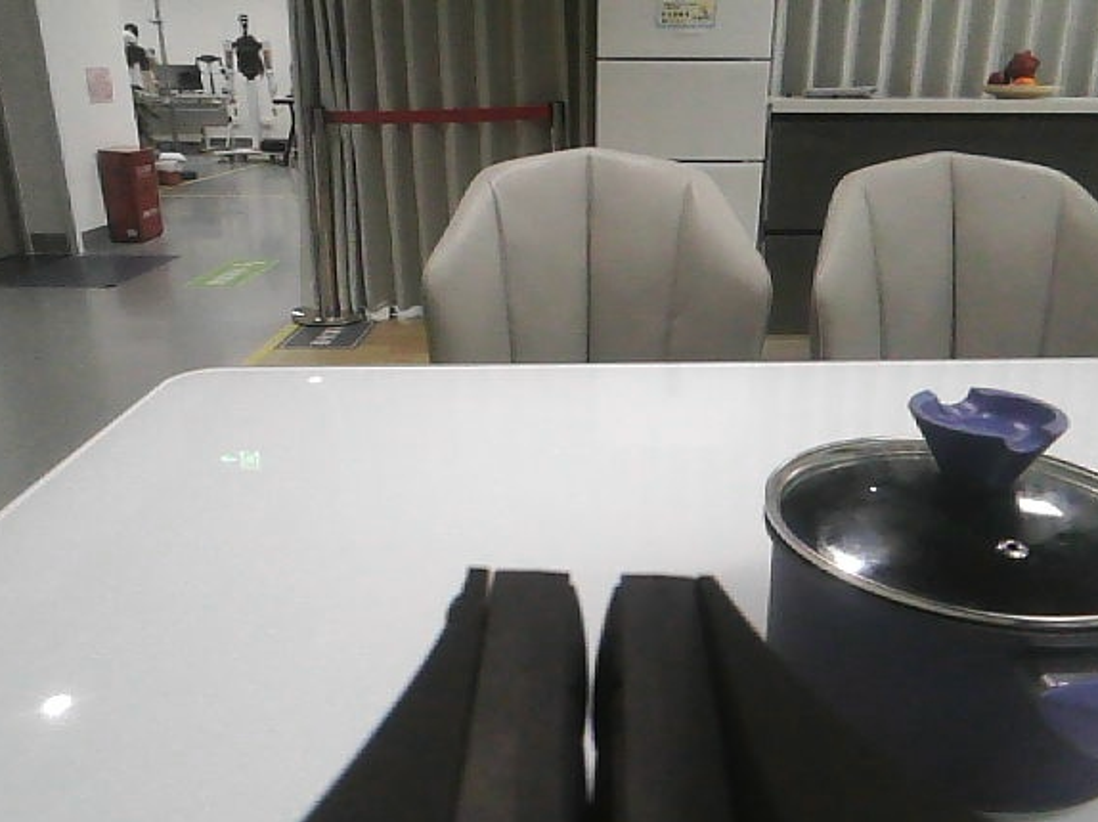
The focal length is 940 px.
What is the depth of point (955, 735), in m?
0.345
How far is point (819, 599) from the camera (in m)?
0.368
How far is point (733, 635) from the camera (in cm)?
10.1
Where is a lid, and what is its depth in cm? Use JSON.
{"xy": [1056, 545], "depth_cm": 35.5}
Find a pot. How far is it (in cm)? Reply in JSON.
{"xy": [980, 597], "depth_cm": 33.4}
